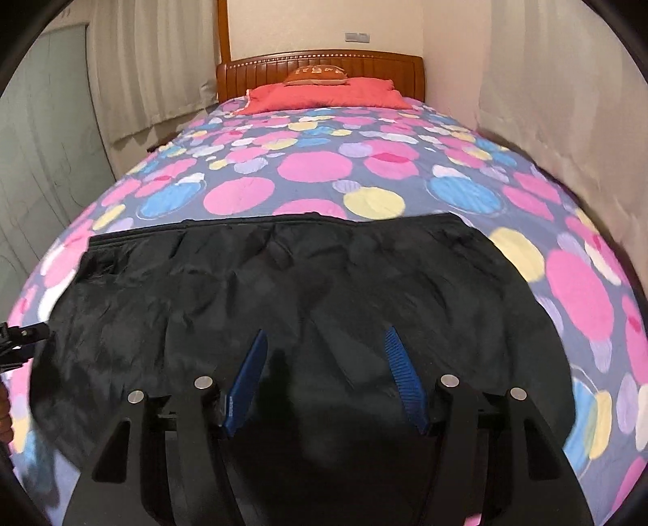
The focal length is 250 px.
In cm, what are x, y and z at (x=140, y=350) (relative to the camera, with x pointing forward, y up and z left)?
(14.9, -6.4, 15.0)

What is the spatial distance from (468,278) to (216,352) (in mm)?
215

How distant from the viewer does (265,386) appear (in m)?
0.14

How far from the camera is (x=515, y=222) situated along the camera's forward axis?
1.067 ft

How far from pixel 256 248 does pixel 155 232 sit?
143 mm

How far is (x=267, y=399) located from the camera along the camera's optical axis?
137 mm

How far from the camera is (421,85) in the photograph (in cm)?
130.1

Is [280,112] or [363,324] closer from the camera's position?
[363,324]

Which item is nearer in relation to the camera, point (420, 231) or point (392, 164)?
point (420, 231)

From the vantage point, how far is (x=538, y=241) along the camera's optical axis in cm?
29.2

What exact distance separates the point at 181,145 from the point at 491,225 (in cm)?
103.7

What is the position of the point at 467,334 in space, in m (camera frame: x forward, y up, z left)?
(0.163, -0.049, -0.107)

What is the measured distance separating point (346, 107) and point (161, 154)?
0.90m

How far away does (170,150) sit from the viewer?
73.3 centimetres

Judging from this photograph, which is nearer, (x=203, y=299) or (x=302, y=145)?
(x=203, y=299)

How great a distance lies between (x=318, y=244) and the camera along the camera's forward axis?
0.23 meters

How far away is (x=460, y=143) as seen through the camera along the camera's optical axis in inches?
25.23

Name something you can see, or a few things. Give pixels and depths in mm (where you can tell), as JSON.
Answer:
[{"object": "large black jacket", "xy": [308, 283], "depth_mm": 196}, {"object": "red pillow", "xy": [324, 95], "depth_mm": 1061}, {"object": "pale wall", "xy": [455, 74]}, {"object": "coloured-dot cover", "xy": [316, 166], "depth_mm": 475}, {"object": "small brown cushion", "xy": [320, 75], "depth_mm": 1047}]
